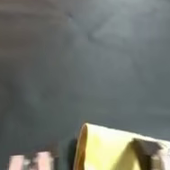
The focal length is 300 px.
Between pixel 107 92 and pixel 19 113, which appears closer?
pixel 19 113

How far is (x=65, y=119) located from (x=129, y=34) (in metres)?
0.185

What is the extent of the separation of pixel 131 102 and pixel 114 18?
6.56 inches

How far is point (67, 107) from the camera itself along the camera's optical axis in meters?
0.270

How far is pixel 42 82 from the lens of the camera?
287mm

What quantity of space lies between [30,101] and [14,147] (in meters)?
0.052

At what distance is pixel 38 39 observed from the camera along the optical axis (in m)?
0.338

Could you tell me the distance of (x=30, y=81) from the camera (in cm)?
28.4

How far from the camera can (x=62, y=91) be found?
0.931ft

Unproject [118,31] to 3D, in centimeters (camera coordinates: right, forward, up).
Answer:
(4.4, 39.3, 7.1)

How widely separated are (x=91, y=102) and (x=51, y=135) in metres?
0.056

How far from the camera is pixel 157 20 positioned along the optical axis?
447 mm

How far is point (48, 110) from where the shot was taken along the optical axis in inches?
10.32

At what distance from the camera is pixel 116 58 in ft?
1.137

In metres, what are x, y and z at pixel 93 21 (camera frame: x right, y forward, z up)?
(0.011, 0.400, 0.087)

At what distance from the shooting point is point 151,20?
44.3 cm

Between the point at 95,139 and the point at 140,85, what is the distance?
0.099m

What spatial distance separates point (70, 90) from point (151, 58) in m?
0.128

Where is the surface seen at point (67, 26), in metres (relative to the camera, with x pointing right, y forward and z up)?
(-0.023, 0.373, 0.074)
